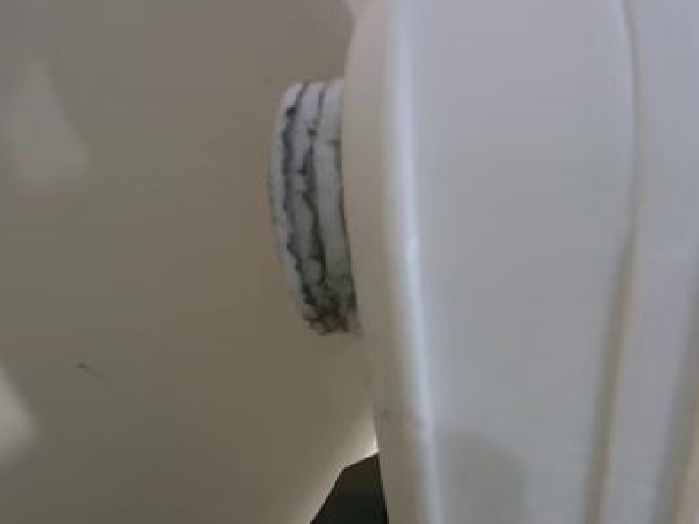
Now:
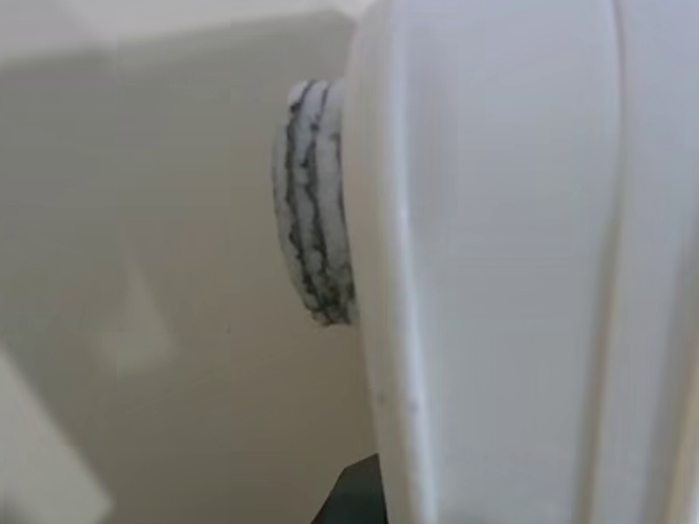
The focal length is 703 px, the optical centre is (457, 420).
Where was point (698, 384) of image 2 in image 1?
moved
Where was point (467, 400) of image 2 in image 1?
moved
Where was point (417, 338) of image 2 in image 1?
moved
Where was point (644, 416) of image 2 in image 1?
moved
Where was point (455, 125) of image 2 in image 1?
moved
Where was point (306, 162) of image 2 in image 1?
on the gripper
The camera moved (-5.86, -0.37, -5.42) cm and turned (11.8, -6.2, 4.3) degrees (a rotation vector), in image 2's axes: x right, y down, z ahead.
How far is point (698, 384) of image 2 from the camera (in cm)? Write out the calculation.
Match in image 1: it moved, so can't triangulate
Depth by eye ≈ 5.7 cm
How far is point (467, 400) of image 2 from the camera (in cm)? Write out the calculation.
Match in image 1: it moved, so can't triangulate
Depth by eye ≈ 5.8 cm
